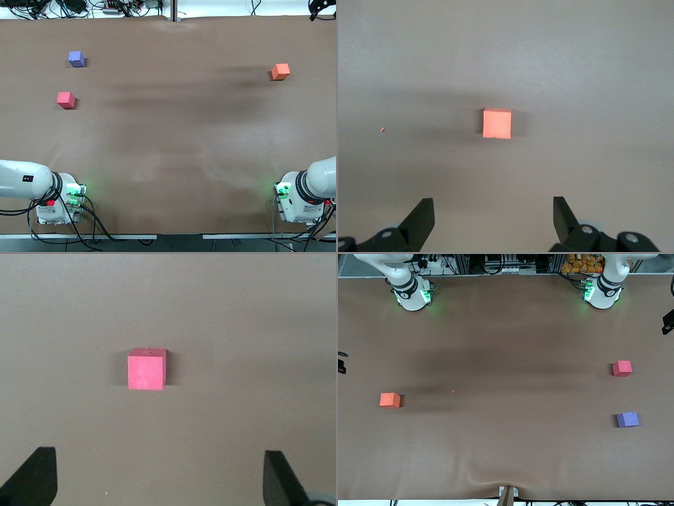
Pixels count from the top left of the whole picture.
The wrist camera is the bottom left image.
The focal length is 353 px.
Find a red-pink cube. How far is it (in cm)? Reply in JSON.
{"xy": [146, 369], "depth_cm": 59.9}
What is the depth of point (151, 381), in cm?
60.2
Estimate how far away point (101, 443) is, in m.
0.692
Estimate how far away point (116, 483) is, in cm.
70.8
